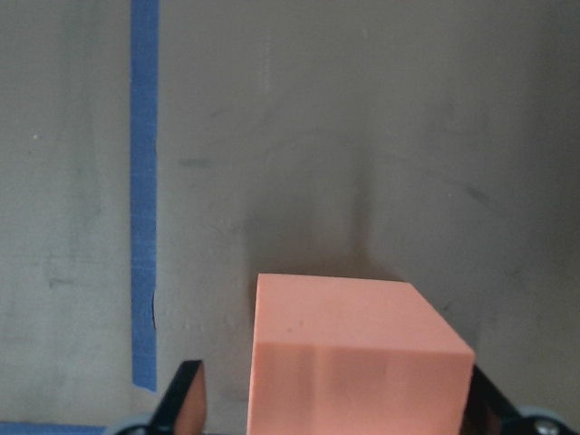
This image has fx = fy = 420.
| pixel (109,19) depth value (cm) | 15 |
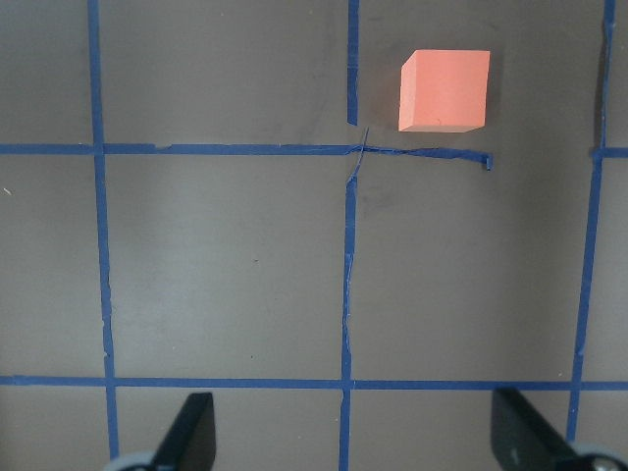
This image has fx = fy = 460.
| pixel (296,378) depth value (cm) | 47 |
